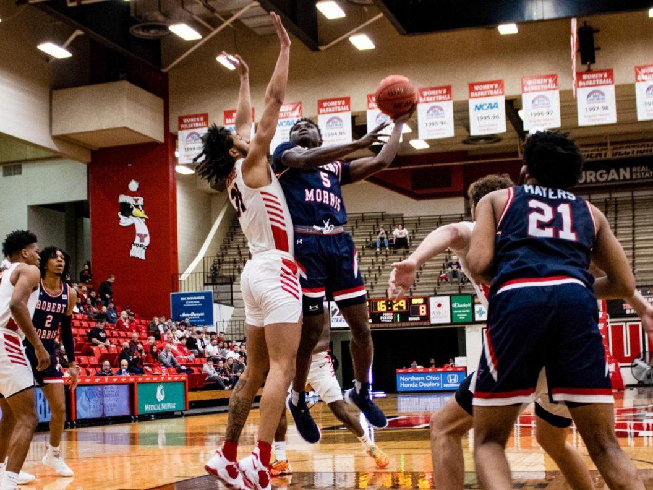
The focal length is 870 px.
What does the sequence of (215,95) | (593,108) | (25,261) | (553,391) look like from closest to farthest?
(553,391)
(25,261)
(593,108)
(215,95)

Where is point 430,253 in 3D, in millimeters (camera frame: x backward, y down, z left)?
(-3571, 34, -426)

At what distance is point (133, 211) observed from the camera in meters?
25.6

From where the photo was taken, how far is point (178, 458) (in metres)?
7.54

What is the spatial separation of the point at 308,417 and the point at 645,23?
1858 cm

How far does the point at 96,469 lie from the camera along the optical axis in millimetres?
7106

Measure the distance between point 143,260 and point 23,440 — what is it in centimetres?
2031

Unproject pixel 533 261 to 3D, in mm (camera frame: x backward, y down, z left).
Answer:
(-3228, 61, -770)

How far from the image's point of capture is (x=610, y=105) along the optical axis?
20158mm

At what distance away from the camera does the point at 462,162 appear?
100 feet

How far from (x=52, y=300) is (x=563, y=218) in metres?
4.51

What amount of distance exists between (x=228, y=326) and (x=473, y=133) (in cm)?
1033

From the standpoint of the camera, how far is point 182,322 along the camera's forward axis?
80.4ft

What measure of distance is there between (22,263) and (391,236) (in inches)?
963

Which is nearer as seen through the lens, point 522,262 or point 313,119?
point 522,262

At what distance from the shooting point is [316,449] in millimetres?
7691

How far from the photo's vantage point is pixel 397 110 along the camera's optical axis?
5.03 m

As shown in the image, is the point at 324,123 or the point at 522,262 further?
the point at 324,123

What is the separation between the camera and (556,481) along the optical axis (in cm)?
499

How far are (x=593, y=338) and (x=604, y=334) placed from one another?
18.7m

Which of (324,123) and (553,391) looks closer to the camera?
(553,391)

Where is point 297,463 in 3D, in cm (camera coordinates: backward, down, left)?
(-666, 168, 22)

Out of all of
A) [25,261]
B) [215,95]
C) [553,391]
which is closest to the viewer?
[553,391]
